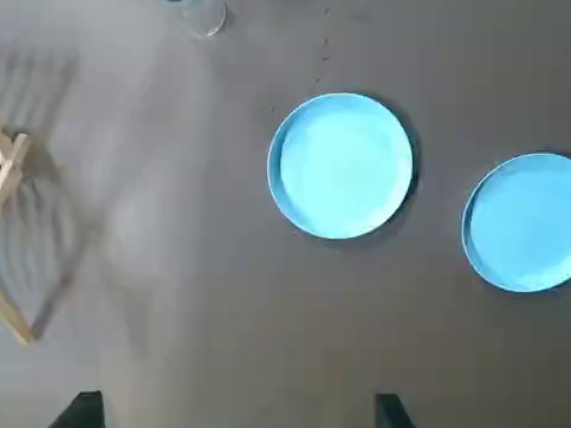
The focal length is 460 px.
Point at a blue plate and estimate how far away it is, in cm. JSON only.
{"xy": [341, 155], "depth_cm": 59.9}
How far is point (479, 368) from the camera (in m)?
0.660
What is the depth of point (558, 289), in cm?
63.2
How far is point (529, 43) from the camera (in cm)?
56.6
